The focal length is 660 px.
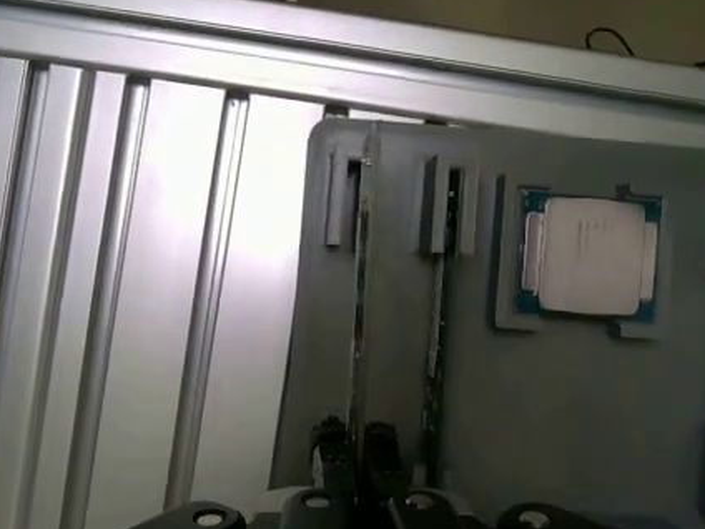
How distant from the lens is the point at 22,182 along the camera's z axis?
0.806 feet

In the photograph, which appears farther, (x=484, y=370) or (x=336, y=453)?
(x=484, y=370)

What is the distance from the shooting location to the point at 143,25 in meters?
0.25

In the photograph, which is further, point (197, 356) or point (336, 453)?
point (197, 356)

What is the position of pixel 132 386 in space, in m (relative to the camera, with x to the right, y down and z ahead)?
(-0.086, 0.047, 0.249)

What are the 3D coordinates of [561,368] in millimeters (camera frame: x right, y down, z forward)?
(79, 39, 256)

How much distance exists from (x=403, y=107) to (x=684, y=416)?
0.527 feet

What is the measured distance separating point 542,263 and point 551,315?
0.03 m

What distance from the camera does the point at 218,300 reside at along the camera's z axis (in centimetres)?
25.3

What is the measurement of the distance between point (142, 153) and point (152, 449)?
0.12m

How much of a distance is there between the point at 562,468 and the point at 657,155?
0.12 meters

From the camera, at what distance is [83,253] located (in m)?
0.25

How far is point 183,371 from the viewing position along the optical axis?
9.94 inches

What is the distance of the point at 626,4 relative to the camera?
1125mm

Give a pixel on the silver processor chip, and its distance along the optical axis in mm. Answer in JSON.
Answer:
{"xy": [592, 252], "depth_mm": 244}

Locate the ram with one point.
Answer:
(358, 296)

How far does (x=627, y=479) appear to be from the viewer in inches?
10.20

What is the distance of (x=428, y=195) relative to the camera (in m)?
0.24
